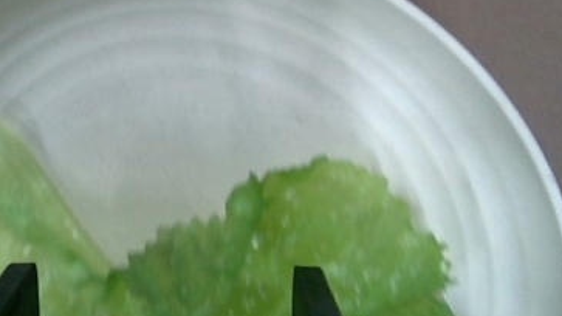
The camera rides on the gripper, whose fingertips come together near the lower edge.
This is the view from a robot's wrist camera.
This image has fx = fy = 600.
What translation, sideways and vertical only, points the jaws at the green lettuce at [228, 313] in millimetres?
18 millimetres to the right, then 6 millimetres down

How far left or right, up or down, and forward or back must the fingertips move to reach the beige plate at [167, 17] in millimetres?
1 millimetre to the right, then 81 millimetres up, then 16 millimetres forward

